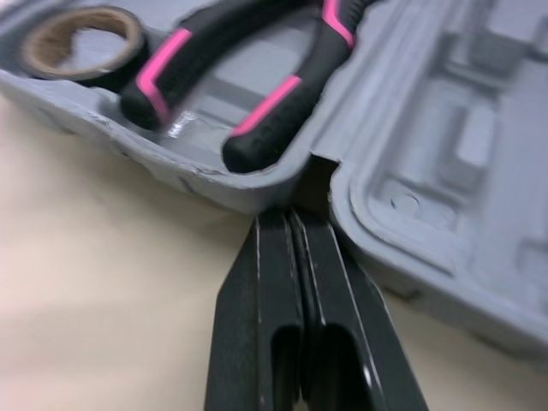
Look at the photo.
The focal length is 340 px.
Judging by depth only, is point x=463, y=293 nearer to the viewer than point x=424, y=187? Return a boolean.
true
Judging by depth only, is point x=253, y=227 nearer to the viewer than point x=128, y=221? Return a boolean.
true
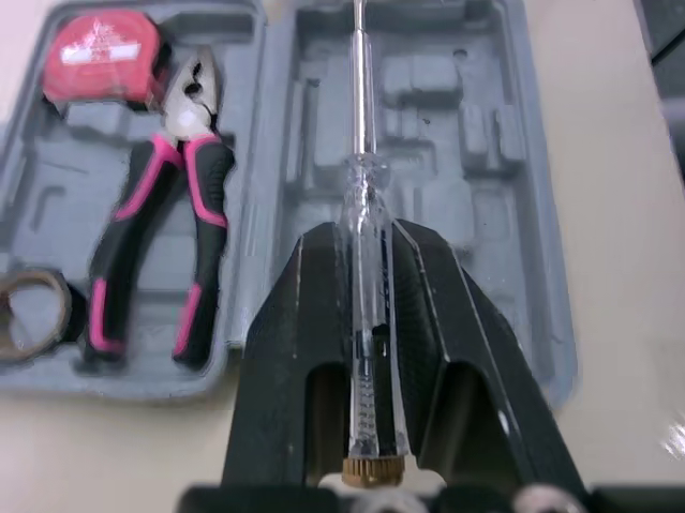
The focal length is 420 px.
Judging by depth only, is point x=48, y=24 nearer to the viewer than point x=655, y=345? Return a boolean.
false
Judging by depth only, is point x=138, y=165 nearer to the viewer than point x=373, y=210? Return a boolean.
false
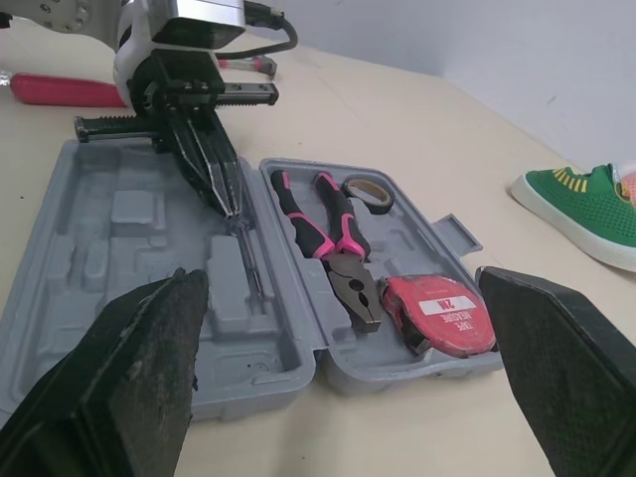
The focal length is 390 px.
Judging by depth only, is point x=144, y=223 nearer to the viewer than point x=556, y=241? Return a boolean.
true
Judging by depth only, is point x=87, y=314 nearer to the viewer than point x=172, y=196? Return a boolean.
true
